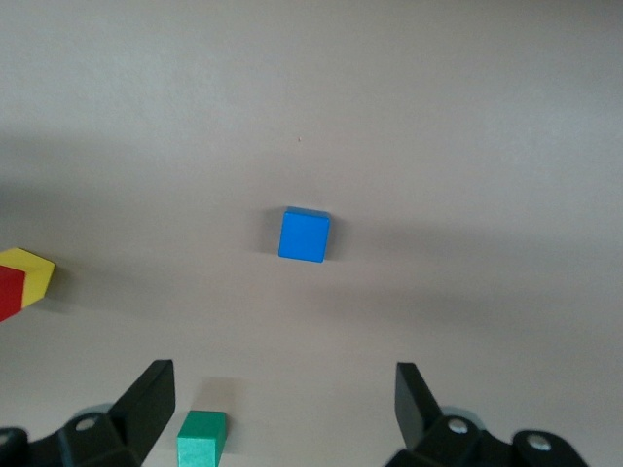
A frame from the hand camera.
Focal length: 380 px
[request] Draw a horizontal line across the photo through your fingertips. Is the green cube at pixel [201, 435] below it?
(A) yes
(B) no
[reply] (A)
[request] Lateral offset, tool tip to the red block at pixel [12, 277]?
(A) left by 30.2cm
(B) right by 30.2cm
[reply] (A)
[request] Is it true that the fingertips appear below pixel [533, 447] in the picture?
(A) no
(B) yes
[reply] (A)
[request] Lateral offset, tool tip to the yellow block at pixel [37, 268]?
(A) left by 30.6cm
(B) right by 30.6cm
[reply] (A)
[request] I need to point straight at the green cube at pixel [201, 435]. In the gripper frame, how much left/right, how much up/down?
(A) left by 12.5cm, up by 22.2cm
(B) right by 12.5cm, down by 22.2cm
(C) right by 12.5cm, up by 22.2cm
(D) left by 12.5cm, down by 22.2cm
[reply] (D)
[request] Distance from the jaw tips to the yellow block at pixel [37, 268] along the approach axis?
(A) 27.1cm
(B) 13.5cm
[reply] (A)
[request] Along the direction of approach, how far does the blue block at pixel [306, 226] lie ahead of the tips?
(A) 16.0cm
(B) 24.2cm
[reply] (B)
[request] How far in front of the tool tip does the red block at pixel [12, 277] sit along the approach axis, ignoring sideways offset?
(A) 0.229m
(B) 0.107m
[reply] (A)
